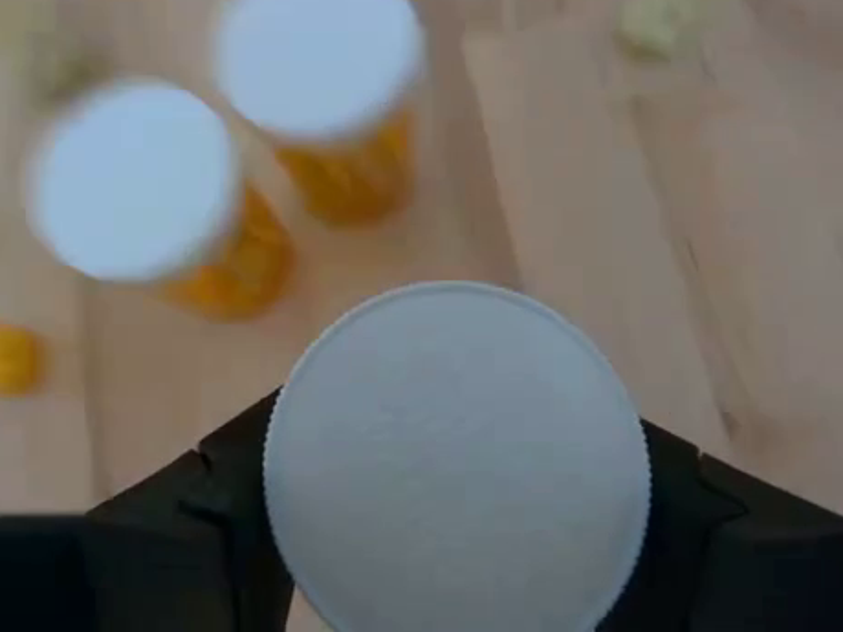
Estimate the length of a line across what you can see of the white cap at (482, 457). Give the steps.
Actual size ≈ 4.6 cm
Opposite edges: (264, 457), (645, 457)
Size in the image = 645 - 264 = 381 px
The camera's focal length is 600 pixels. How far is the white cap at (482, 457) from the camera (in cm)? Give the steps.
Distance = focal length × actual size / size in the image = 600 × 4.6 / 381 = 7.2 cm
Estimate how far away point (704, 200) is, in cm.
19.7
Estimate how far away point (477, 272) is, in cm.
20.3
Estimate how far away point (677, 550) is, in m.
0.064
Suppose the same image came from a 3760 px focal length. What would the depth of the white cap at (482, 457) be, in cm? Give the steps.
Distance = focal length × actual size / size in the image = 3760 × 4.6 / 381 = 45.4 cm
